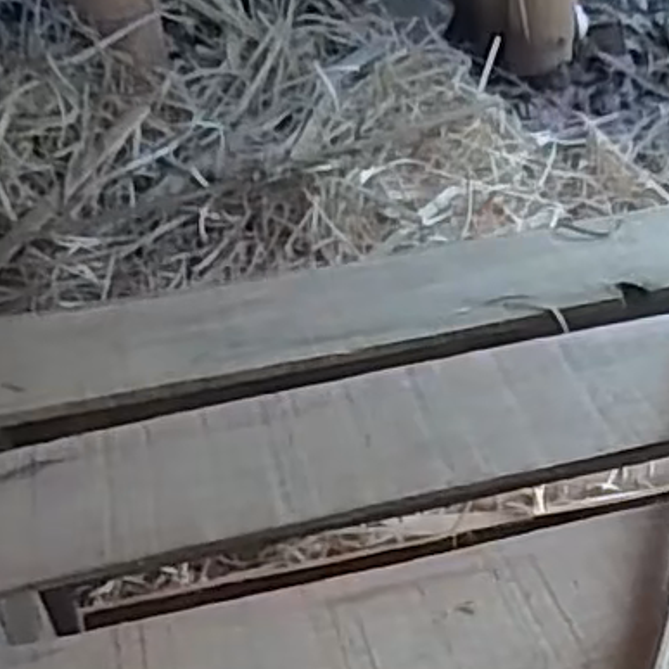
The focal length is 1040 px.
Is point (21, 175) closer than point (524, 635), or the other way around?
point (524, 635)

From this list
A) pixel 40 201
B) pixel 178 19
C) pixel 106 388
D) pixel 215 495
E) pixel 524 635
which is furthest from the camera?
pixel 178 19

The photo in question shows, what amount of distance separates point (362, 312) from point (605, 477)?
14.90 inches

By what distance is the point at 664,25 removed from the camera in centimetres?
147.4

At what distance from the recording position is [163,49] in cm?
121.9

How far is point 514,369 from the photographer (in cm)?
50.7

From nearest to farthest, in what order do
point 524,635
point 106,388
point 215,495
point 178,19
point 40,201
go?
point 524,635
point 215,495
point 106,388
point 40,201
point 178,19

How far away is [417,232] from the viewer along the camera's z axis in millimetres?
1049

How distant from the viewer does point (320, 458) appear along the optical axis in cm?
46.8

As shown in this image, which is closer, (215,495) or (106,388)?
(215,495)

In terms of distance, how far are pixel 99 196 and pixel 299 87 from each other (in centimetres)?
26.8

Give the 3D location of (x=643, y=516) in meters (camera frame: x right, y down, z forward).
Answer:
(0.131, 0.077, 0.425)

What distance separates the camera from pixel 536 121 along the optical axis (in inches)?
50.79

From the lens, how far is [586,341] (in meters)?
0.518

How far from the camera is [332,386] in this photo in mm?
507

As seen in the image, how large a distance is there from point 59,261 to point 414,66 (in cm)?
51.0

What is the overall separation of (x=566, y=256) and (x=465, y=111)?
0.677 meters

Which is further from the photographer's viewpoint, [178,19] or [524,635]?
[178,19]

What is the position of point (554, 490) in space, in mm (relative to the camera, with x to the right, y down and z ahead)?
(182, 129, 835)

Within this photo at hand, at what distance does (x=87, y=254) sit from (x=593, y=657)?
0.739m

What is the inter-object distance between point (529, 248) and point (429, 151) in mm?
585

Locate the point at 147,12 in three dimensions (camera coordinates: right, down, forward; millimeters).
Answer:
(-206, -357, 1231)

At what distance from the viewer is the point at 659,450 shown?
455 millimetres
